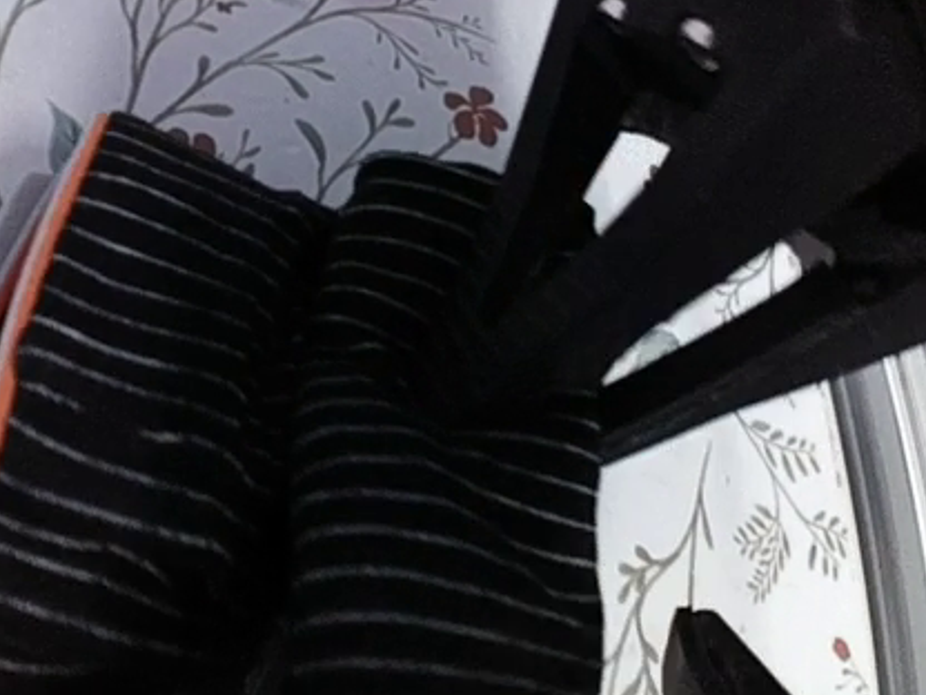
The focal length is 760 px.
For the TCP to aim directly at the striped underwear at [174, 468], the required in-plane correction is 35 millimetres to the left and 34 millimetres up.
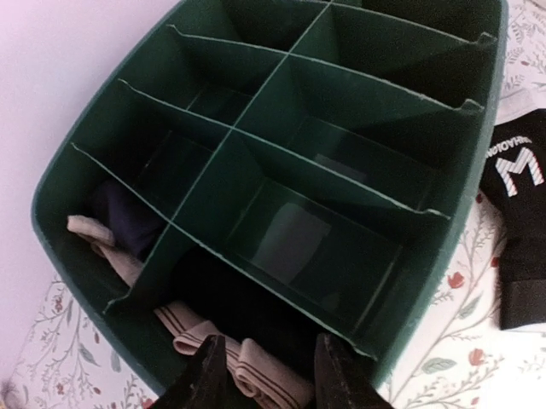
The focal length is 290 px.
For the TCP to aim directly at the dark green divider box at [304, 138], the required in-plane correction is 23 millimetres to the right and 39 millimetres up.
